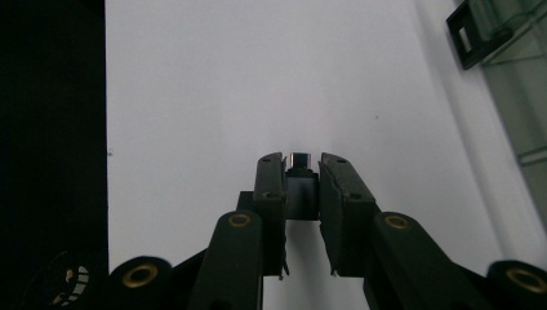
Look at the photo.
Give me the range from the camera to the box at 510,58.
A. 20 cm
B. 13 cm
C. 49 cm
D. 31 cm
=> B
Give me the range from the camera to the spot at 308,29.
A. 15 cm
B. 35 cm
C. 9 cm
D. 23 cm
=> A
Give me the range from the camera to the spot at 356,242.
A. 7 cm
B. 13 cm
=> A
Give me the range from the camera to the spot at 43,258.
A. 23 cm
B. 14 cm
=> B
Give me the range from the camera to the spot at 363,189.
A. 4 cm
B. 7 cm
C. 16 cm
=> B
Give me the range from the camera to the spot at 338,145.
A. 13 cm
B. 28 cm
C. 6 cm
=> A
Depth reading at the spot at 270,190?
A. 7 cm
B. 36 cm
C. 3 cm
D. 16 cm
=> A
